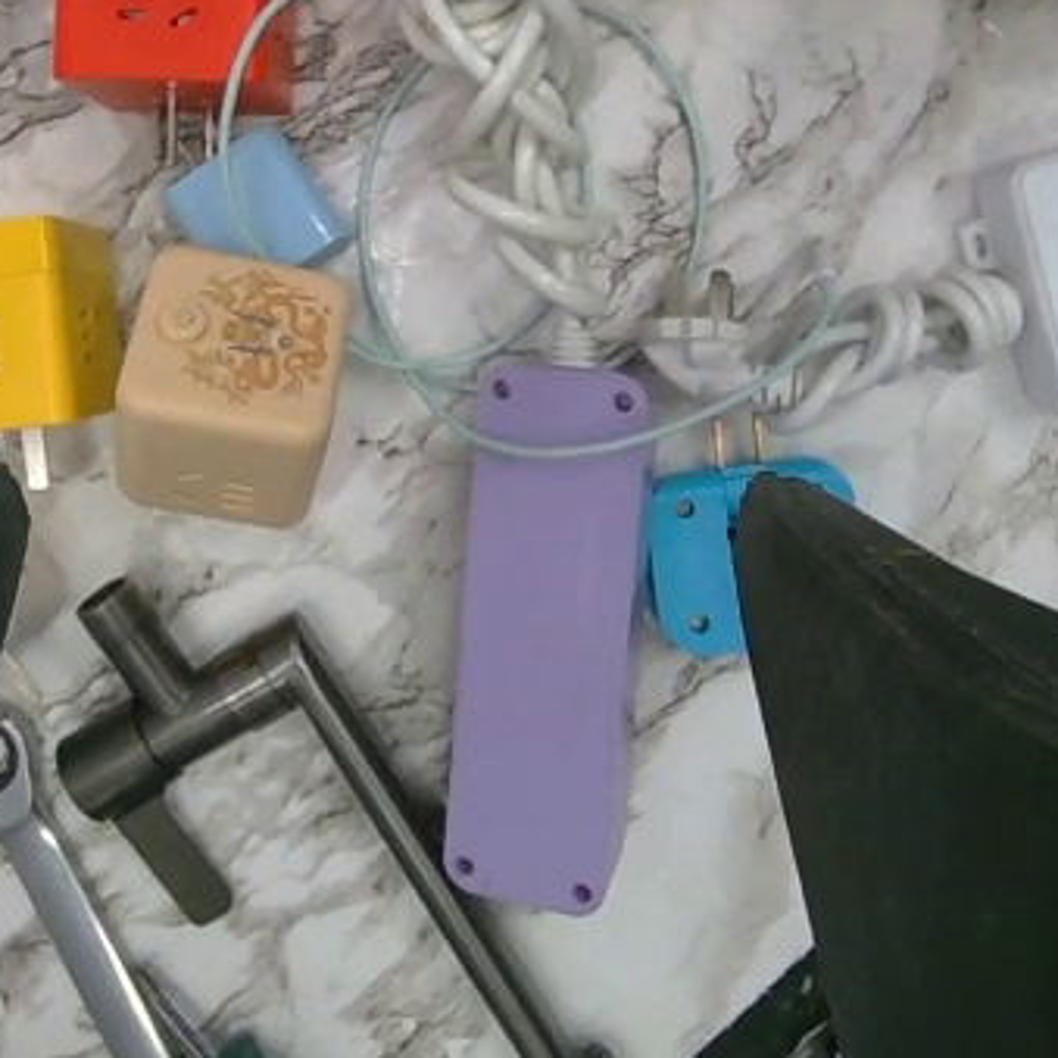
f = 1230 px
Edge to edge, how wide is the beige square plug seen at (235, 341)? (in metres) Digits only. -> 0.056
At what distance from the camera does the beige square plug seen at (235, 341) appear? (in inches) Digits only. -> 12.8
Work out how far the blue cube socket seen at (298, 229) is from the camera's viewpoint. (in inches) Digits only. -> 14.3
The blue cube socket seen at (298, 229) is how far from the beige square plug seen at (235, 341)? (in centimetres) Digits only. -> 5.3
